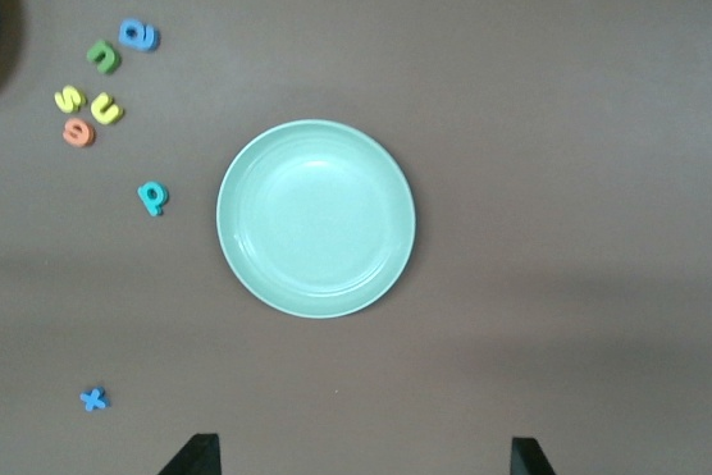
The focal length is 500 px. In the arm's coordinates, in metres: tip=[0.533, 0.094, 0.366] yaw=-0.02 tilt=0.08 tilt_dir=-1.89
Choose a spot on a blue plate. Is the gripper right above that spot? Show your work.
Blue plate: pixel (315, 202)
Spot straight below the gripper: (396, 262)
Gap right in the picture ≈ -0.082 m
Gap up in the picture ≈ 0.059 m
Picture right, in the arm's axes = (cos(yaw), sin(yaw)) = (cos(-0.02), sin(-0.02)) = (1.000, -0.020)
Picture up, in the arm's axes = (-sin(yaw), cos(yaw)) = (0.020, 1.000)
Move = gap right · picture right + gap up · picture up = -0.082 · (1.000, -0.020) + 0.059 · (0.020, 1.000) = (-0.081, 0.061) m
Goal = tip + move = (0.533, 0.094) + (-0.081, 0.061) = (0.452, 0.155) m
Distance to move = √((-0.081)² + 0.061²) = 0.101 m
Lined up (within 0.02 m)? 0.101 ≥ 0.02, so no
